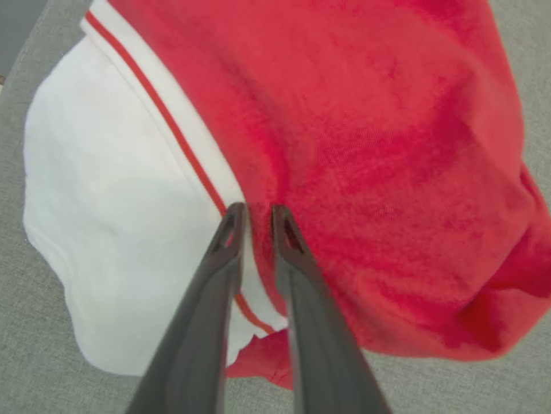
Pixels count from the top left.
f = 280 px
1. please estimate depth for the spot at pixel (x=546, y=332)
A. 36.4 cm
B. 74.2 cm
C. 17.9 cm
C. 17.9 cm
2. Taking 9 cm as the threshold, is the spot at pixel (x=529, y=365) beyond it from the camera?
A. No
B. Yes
B. Yes
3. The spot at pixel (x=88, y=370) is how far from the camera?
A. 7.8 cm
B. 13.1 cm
B. 13.1 cm
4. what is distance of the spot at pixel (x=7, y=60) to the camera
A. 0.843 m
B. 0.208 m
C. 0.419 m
C. 0.419 m
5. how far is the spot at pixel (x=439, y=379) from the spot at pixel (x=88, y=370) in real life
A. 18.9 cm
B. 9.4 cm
A. 18.9 cm
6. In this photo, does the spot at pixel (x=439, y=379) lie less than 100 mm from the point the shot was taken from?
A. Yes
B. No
B. No
